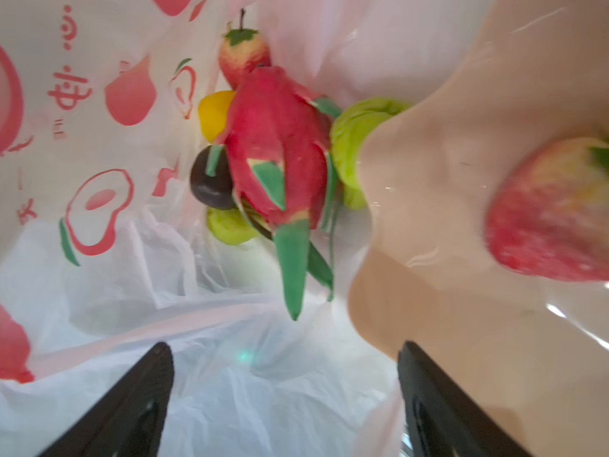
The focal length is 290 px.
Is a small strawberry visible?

yes

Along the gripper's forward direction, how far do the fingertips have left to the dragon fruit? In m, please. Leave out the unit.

0.138

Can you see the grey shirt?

no

